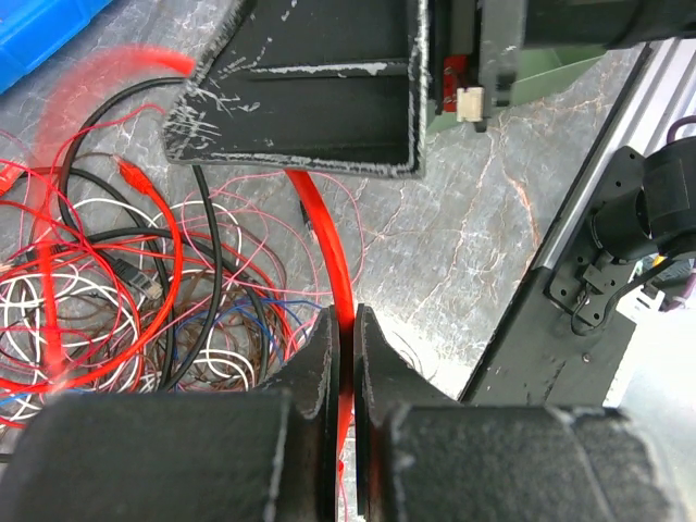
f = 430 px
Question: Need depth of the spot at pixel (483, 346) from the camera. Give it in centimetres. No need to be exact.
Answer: 39 centimetres.

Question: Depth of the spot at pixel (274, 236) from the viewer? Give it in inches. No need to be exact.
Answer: 15 inches.

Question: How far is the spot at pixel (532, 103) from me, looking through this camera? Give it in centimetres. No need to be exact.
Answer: 46 centimetres.

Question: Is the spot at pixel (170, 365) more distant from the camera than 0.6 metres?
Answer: No.

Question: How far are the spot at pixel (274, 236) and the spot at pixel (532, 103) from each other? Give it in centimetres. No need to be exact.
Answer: 31 centimetres.

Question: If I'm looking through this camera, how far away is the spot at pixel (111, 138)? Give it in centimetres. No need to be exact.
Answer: 37 centimetres.

